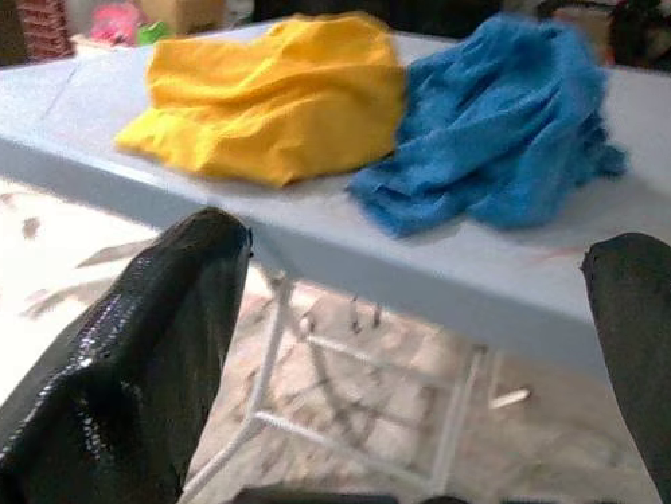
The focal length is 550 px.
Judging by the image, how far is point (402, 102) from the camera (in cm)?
41.1

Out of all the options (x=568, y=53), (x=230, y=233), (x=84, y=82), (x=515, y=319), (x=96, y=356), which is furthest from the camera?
(x=84, y=82)

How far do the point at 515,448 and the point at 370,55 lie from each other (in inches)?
35.00

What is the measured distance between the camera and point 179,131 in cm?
40.2

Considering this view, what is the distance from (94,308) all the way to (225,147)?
304mm

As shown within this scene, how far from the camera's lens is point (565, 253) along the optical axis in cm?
31.5

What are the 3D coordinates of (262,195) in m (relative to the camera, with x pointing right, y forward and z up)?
(-0.047, 0.356, 0.037)

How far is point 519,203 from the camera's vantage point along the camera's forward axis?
32.9 centimetres

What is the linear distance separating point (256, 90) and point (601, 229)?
26.4cm

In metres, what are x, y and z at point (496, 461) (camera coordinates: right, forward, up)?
(0.305, 1.028, -0.395)

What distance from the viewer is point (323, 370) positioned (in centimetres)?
123.5

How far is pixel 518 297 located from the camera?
275 mm

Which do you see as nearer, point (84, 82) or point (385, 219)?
point (385, 219)

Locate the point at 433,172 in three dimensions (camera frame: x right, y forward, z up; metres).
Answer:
(0.064, 0.352, 0.052)

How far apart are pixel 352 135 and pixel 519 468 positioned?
33.69 inches

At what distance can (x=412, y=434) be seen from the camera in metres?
1.09

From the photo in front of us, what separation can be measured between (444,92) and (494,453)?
2.806 ft

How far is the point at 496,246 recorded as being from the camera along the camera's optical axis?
0.32m

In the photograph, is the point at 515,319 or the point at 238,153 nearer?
the point at 515,319

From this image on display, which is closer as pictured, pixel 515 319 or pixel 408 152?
pixel 515 319

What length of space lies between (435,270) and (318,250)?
0.07 meters

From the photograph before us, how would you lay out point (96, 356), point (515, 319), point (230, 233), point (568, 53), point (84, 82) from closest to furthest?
point (96, 356) < point (230, 233) < point (515, 319) < point (568, 53) < point (84, 82)

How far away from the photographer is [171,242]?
0.289ft
